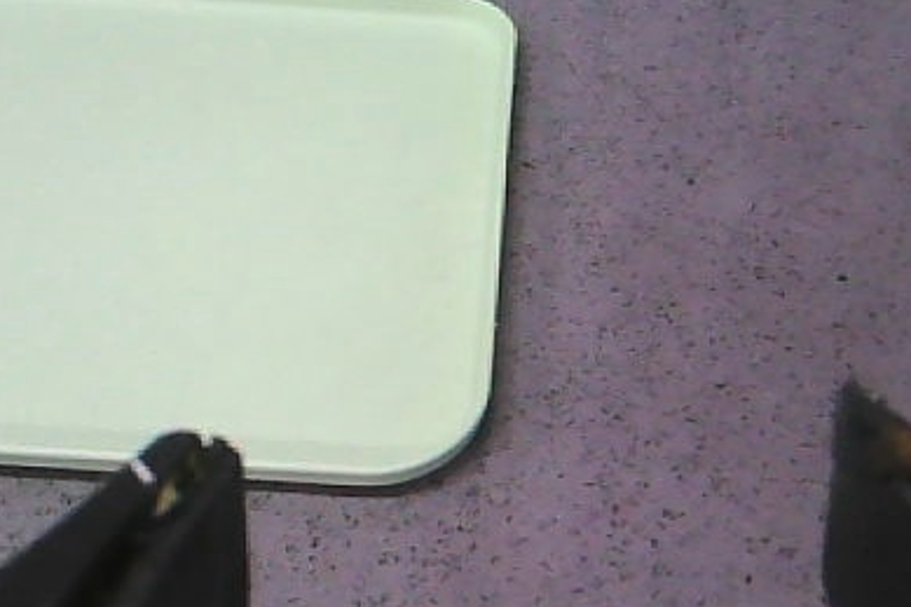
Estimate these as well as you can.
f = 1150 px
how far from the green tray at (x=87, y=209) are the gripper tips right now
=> 34 centimetres
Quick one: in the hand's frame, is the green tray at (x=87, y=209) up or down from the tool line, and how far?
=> down by 8 centimetres
